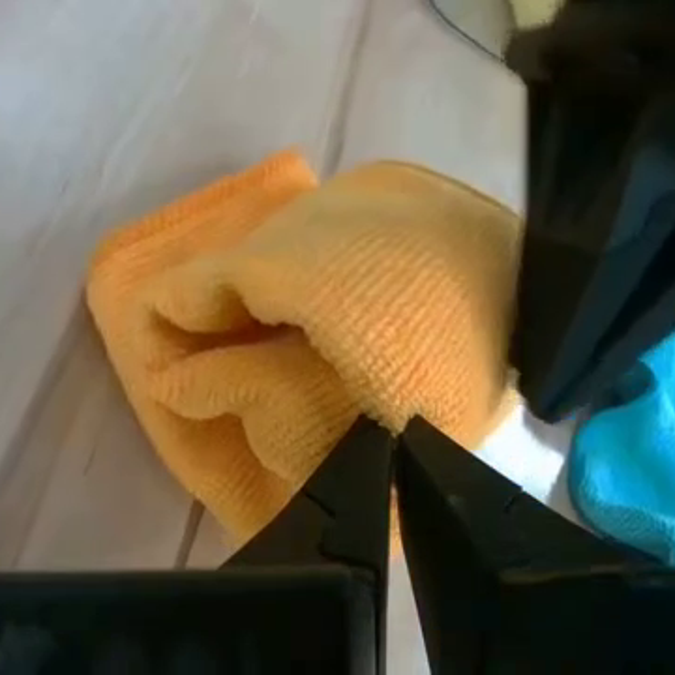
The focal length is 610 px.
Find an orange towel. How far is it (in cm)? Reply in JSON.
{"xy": [299, 300], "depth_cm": 10.7}
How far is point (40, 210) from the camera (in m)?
0.150
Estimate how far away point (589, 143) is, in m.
0.130
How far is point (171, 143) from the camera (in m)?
0.182
